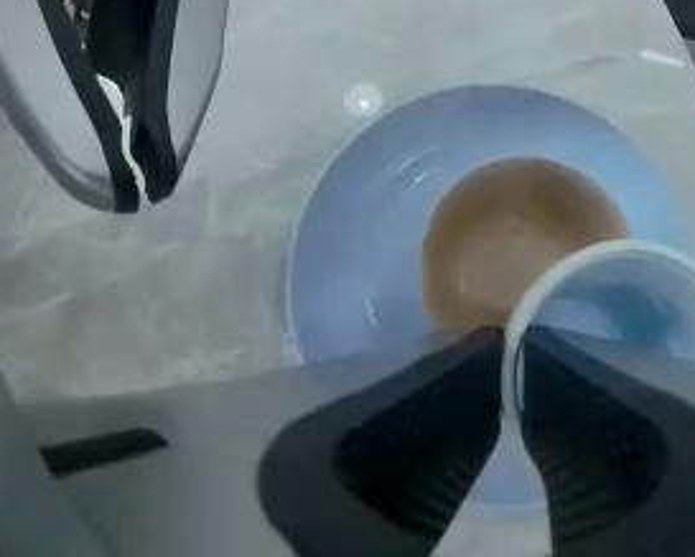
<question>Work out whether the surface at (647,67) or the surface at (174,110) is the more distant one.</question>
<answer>the surface at (647,67)</answer>
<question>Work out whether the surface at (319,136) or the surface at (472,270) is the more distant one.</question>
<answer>the surface at (319,136)</answer>
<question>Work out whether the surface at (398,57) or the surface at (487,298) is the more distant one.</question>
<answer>the surface at (398,57)</answer>
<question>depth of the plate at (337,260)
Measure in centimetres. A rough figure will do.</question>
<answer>24 centimeters</answer>
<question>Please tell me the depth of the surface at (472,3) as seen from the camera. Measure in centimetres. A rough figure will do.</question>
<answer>27 centimeters</answer>
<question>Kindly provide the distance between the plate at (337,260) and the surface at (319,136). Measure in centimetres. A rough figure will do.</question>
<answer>9 centimeters</answer>
